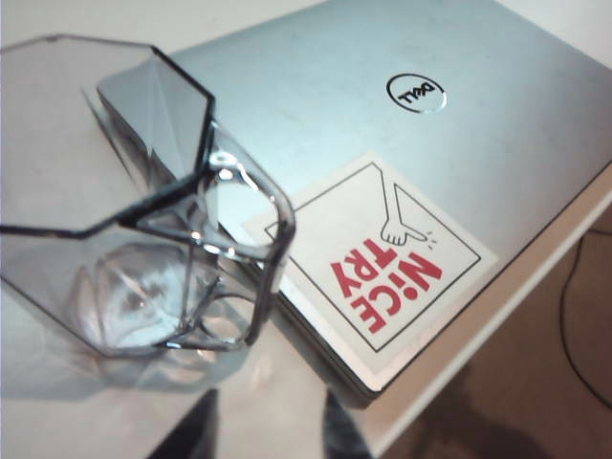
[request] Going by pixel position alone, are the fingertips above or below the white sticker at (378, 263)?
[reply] Below.
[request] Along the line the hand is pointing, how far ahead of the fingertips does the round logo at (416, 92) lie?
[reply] About 0.230 meters.
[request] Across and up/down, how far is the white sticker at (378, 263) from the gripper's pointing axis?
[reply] 0.039 meters right and 0.034 meters down.
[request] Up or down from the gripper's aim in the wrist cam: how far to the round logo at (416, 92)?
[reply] 0.020 meters up.
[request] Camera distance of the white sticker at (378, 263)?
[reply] About 0.205 meters.
